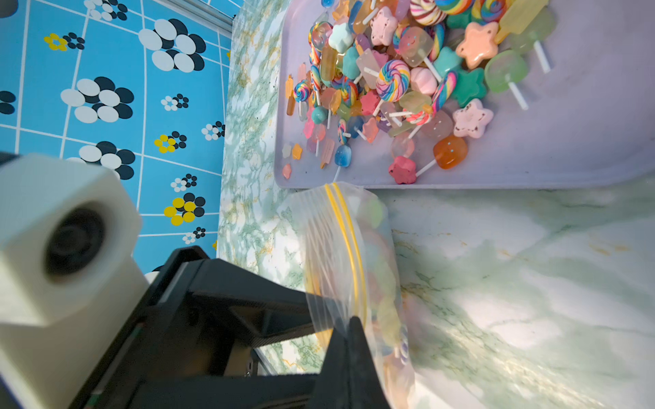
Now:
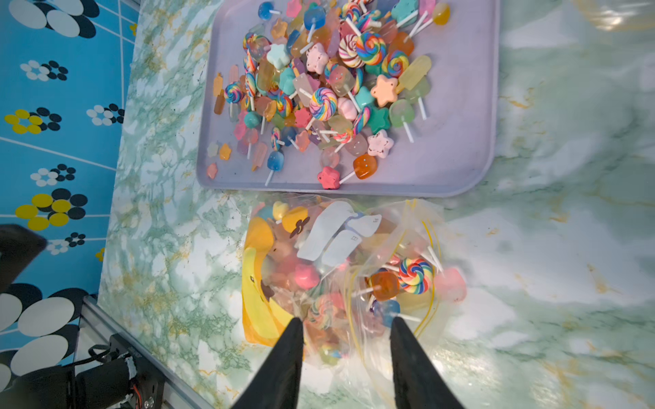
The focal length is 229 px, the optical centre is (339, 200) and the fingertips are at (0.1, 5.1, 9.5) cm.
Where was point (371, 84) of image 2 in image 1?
[456, 42]
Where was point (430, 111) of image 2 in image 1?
[554, 58]
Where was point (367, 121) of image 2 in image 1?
[452, 92]
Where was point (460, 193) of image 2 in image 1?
[622, 181]
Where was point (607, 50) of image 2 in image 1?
out of view
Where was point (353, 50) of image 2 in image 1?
[429, 2]
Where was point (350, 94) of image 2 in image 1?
[427, 61]
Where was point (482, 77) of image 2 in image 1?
out of view
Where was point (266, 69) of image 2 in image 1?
[329, 56]
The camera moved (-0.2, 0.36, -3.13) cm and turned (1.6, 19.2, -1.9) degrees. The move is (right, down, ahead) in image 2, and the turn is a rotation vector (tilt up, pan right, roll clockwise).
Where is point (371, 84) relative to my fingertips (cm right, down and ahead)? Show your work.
Same point in image 1: (456, 42)
Lens distortion: small
Corrected for the turn = (456, 42) rotated by (-1.6, -19.2, 1.9) degrees = (374, 69)
Parallax in y = 69 - 84 = -15 px
Pixels from centre = 69 - 200 = -131 px
Depth = (focal length × move down - pixels from centre × move ahead) / parallax = (229 × 0.36 - (-131) × (-3.13)) / (-15) = (82.44 - 410.03) / (-15) = -327.59 / (-15) = 21.8 cm
Right of the camera ≈ 3.0 cm
Down from the camera ≈ -10.4 cm
Offset = (right, down, depth) - fingertips = (3.0, -10.4, 21.8) - (0.1, 5.1, 9.5) = (2.9, -15.5, 12.3) cm
Is that point where the fingertips would close? no
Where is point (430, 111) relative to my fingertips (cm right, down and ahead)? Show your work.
Same point in image 1: (554, 58)
Lens distortion: small, but non-square pixels can throw off triangulation
Depth by eye ≈ 19.4 cm
Right of the camera ≈ 7.6 cm
Down from the camera ≈ -7.0 cm
Offset = (right, down, depth) - fingertips = (7.6, -7.0, 19.4) - (0.1, 5.1, 9.5) = (7.5, -12.1, 9.9) cm
Is that point where the fingertips would close? no
